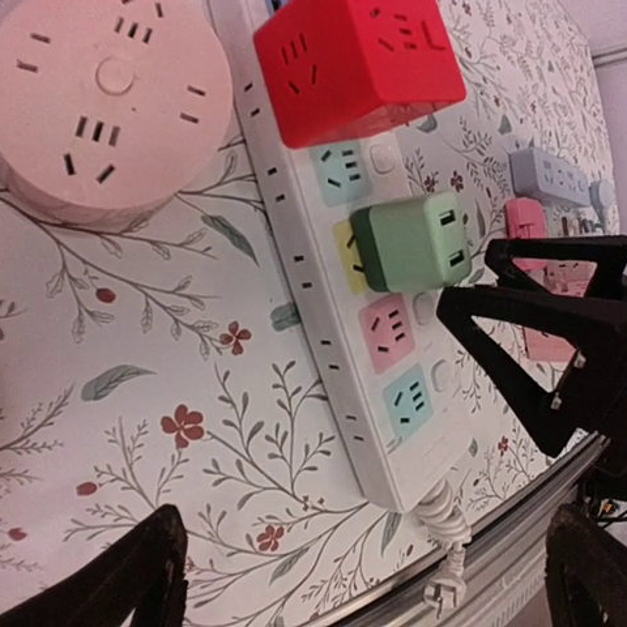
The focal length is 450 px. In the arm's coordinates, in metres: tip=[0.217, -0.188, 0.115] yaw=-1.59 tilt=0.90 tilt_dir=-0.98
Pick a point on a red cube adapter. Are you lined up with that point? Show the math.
Red cube adapter: pixel (353, 68)
Going straight down, the gripper lands at: (175, 437)
Gap right in the picture: about 0.027 m
Gap up in the picture: about 0.138 m
Picture right, in the arm's axes = (cos(yaw), sin(yaw)) = (cos(-1.59), sin(-1.59)) = (-0.019, -1.000)
Picture up, in the arm's axes = (-sin(yaw), cos(yaw)) = (1.000, -0.019)
Move = gap right * picture right + gap up * picture up = 0.027 * (-0.019, -1.000) + 0.138 * (1.000, -0.019) = (0.137, -0.030) m
New position = tip + move = (0.217, -0.188) + (0.137, -0.030) = (0.354, -0.218) m
Length of the move = sqrt(0.137^2 + (-0.030)^2) = 0.140 m
Lined up (within 0.02 m)? 0.140 >= 0.02, so no
